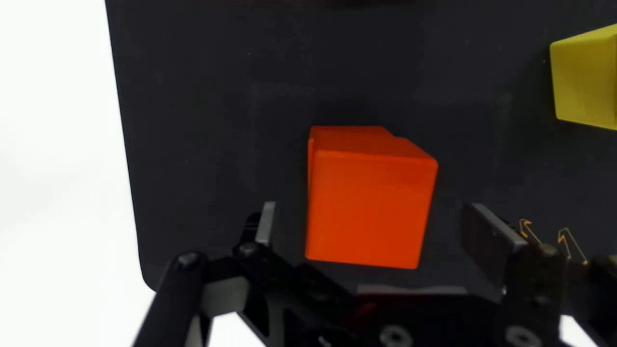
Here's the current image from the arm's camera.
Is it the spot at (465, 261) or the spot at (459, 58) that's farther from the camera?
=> spot at (465, 261)
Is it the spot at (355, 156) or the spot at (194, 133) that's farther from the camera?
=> spot at (194, 133)
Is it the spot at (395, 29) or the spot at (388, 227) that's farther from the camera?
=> spot at (395, 29)
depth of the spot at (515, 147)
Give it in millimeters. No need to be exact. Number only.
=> 252
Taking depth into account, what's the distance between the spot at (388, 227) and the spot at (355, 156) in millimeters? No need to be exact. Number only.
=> 35
